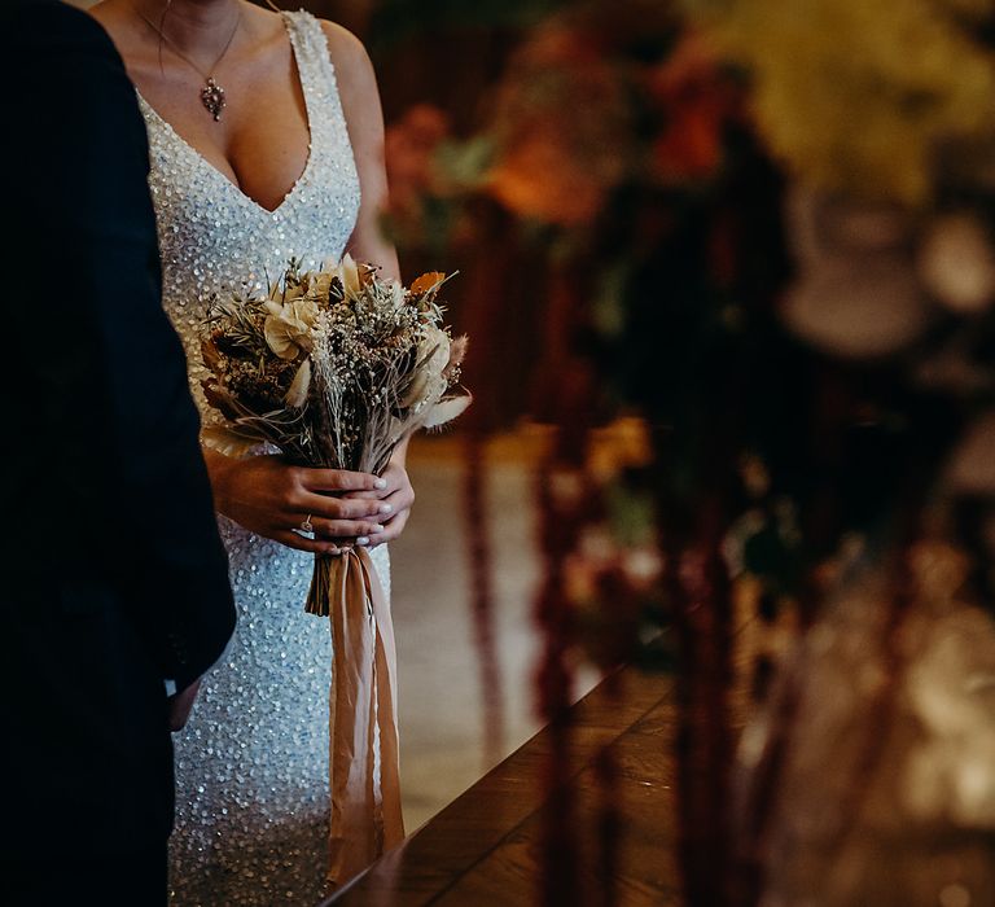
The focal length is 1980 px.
> Please estimate how far the blush silk ribbon located at (362,719) lies from the white sequined dress located at (268,582). No need to be exact.
They're about 0.3 m apart.
> Seen from the camera, which is farther off, point (904,592) or the blush silk ribbon located at (362,719)?
The farther one is the blush silk ribbon located at (362,719).
> What's the camera depth reading for the white sequined dress located at (268,582)? No need to be exact.
Roughly 2.3 m from the viewpoint.
> what's the real distance point (904,592) to point (977,702)
No need to be exact.
Somewhere around 0.1 m.
> what is distance of point (779,49) to the camera
No need to be exact.
The depth is 1.1 m.
